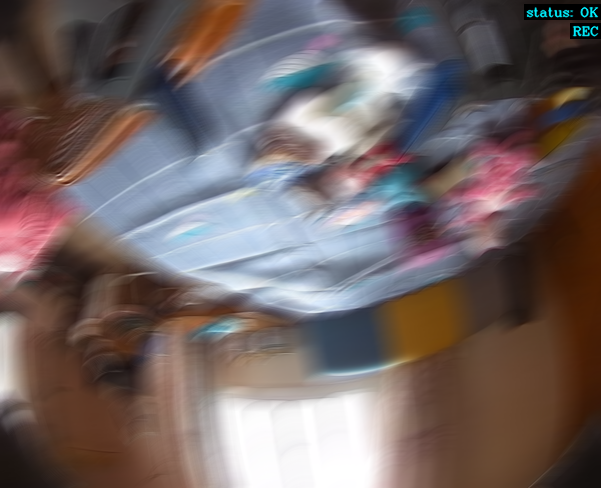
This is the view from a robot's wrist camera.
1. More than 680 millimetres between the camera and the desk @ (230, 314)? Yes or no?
Yes
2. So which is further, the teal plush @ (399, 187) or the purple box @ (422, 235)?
The purple box, it's more distant.
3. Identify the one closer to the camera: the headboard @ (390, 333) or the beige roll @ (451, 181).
Going with the beige roll.
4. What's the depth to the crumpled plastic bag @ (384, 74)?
The crumpled plastic bag @ (384, 74) sits about 184 millimetres away.
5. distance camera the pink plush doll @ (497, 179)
Its depth is about 312 millimetres.
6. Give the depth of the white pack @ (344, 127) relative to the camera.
That's 242 millimetres.
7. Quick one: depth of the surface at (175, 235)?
Maybe 442 millimetres.
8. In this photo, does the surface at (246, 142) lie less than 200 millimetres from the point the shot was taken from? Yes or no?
No
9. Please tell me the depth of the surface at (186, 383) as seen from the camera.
Looks like 1069 millimetres.
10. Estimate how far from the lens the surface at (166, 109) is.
Close to 65 millimetres.
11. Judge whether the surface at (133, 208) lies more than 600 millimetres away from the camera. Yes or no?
No
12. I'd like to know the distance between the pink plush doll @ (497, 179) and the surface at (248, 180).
Roughly 443 millimetres.
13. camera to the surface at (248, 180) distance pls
Its depth is about 342 millimetres.
